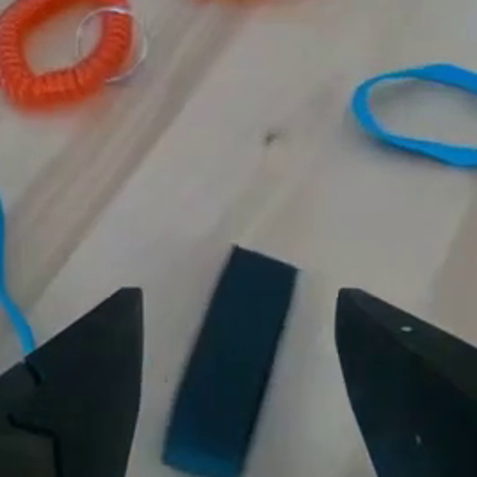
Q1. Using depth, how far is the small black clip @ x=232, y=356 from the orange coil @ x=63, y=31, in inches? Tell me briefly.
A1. distance from the small black clip @ x=232, y=356 to the orange coil @ x=63, y=31 is roughly 4.9 inches

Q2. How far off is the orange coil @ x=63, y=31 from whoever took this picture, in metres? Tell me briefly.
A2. Seen from the camera, the orange coil @ x=63, y=31 lies at a depth of 0.198 metres.

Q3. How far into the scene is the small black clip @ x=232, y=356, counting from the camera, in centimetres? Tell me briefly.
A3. From the lens, the small black clip @ x=232, y=356 is about 14.2 centimetres away.

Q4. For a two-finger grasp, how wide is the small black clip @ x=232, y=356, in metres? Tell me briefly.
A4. From the image, the width of the small black clip @ x=232, y=356 is estimated at 0.019 metres.

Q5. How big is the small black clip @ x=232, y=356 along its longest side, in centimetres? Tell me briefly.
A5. Physically, the small black clip @ x=232, y=356 is about 5.7 centimetres in length.

